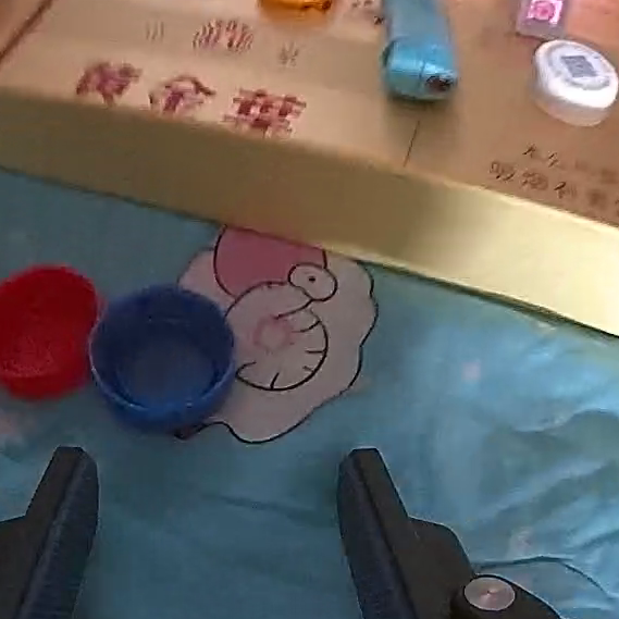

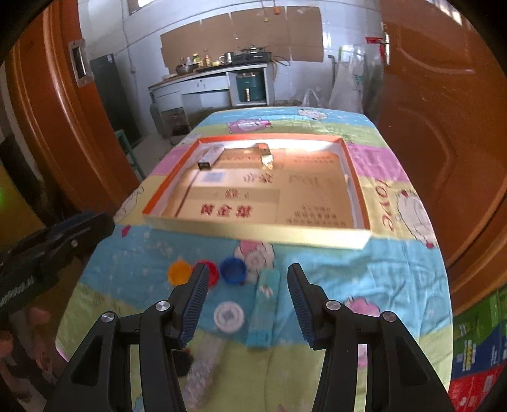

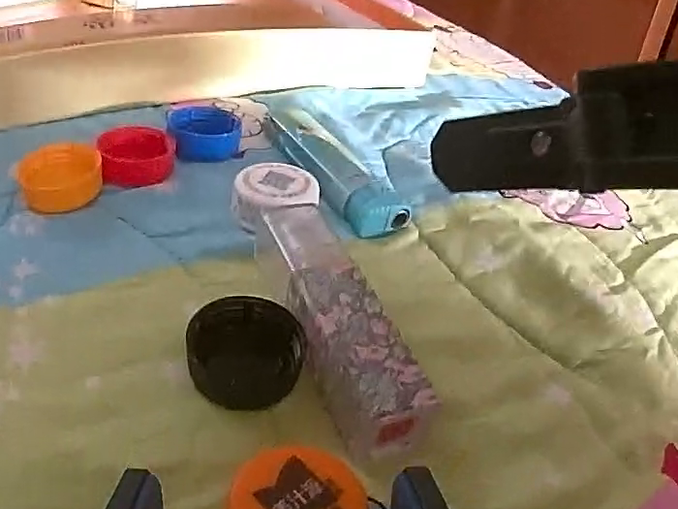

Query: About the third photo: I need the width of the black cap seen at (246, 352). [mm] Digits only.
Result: 30
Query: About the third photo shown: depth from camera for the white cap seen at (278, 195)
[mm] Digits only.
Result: 192
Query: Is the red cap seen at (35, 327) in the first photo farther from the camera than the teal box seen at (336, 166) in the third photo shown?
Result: No.
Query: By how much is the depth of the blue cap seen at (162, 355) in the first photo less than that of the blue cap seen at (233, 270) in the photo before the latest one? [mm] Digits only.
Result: 62
